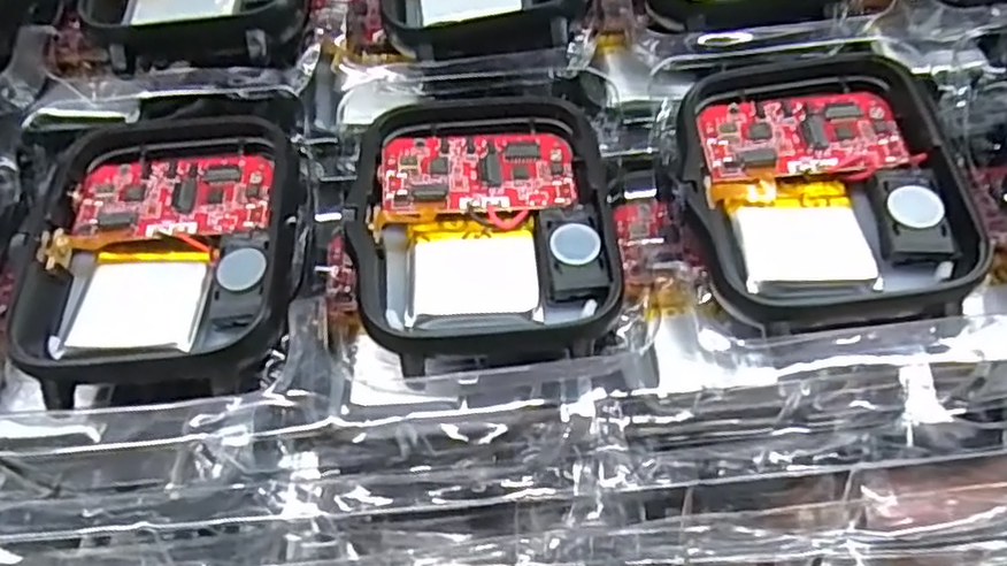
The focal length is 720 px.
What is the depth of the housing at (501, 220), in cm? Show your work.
Edges: (493, 97), (493, 366)
Real size ≈ 4.1 cm
Size in pixels = 366 − 97 = 269 px
Depth = focal length × real size / size in pixels = 720 × 4.1 / 269 = 11.0 cm
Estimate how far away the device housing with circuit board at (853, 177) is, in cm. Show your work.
Edges: (673, 193), (974, 193)
Real size ≈ 4.5 cm
Size in pixels = 974 − 673 = 301 px
Depth = focal length × real size / size in pixels = 720 × 4.5 / 301 = 10.8 cm
